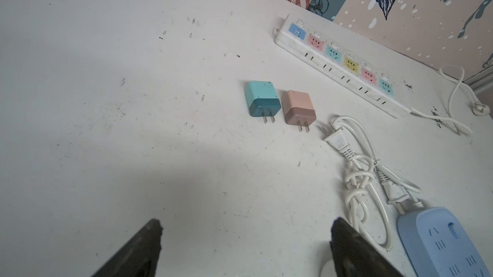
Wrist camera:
[request] If the gripper sweeps from the far right of the camera view to the far left, does it pass the light blue socket block at (447, 262) before or after passing its current position?
[reply] Before
[request] Turn the image a quarter turn counterclockwise. Which of the white square socket block at (305, 42) or the light blue socket block at (447, 262) would then be further left?
[reply] The white square socket block
[request] Suppose the robot picks up the white square socket block at (305, 42), then the light blue socket block at (447, 262). Which way does its hand move between the picks, left or right?
[reply] Right
